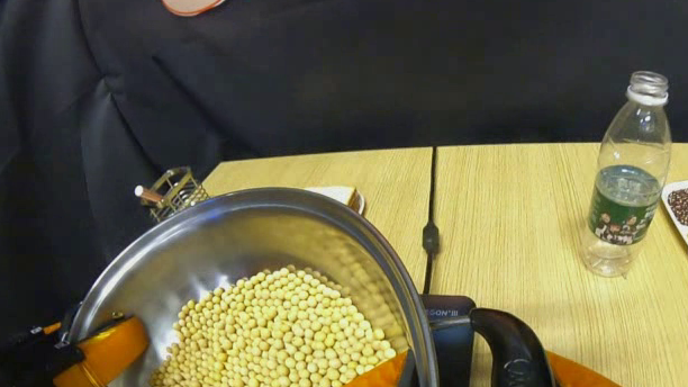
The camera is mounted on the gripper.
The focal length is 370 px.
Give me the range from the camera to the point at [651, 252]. Approximately 24.4 cm.
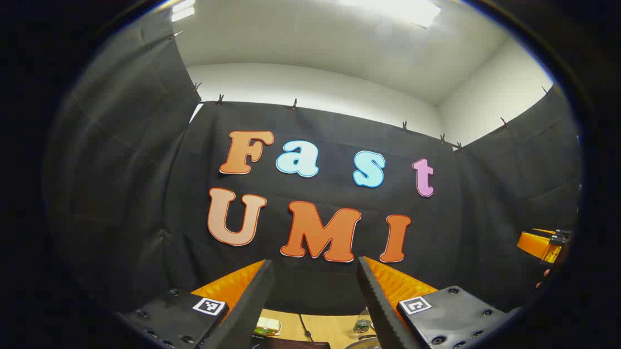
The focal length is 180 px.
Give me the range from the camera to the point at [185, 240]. Approximately 69.5 cm.
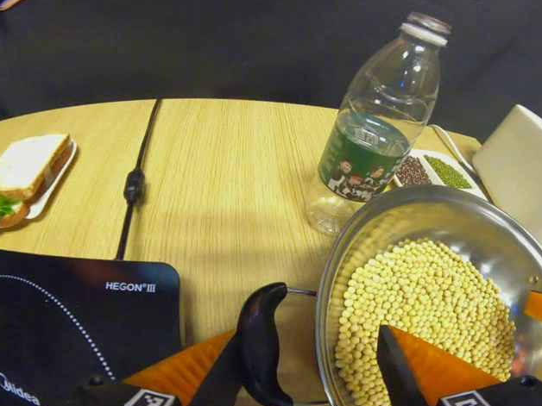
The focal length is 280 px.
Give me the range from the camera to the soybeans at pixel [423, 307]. Approximately 19.5 cm.
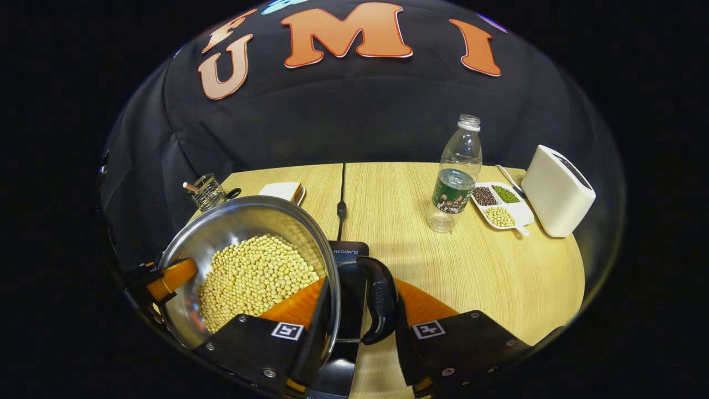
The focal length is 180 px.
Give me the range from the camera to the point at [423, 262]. Approximately 26.0 cm.
